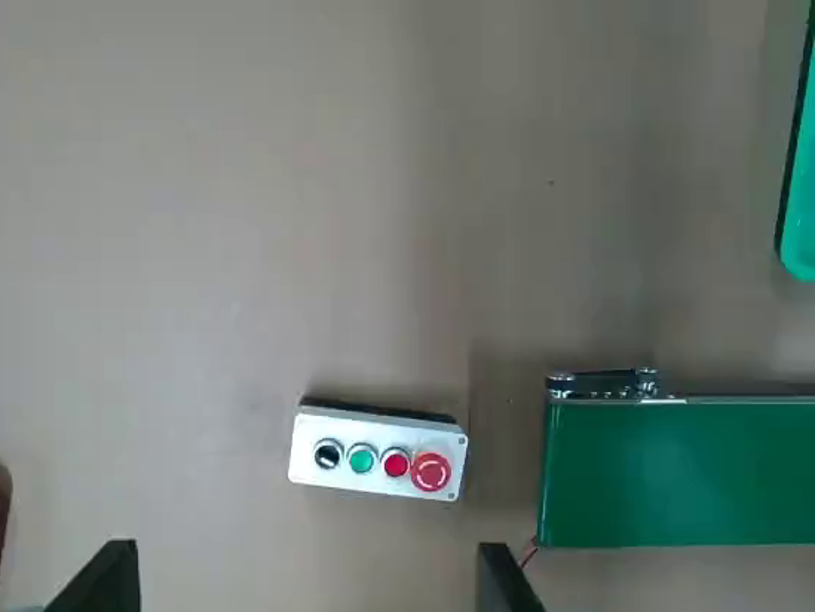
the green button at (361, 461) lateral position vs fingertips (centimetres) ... right: 2.0
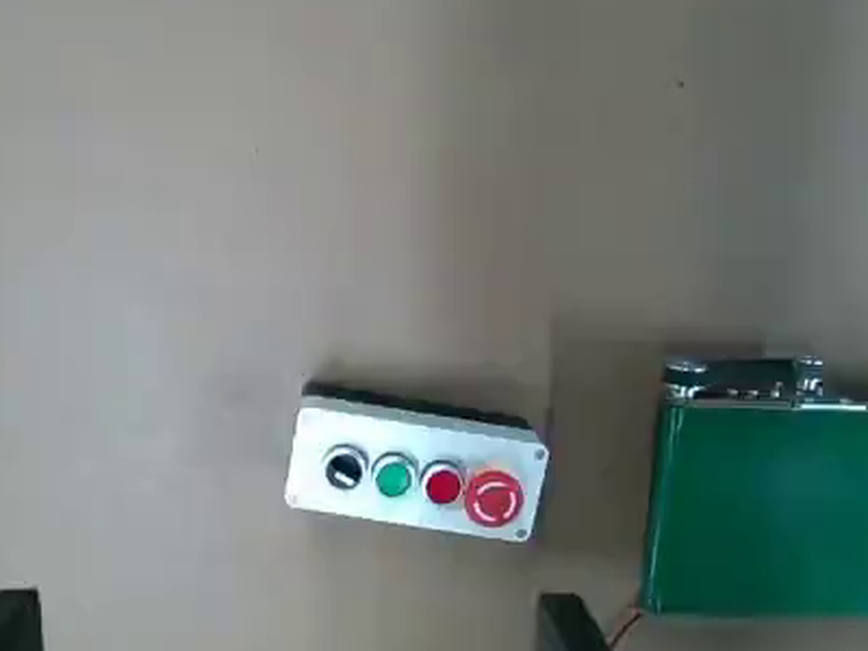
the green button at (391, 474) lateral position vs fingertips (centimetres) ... right: 3.6
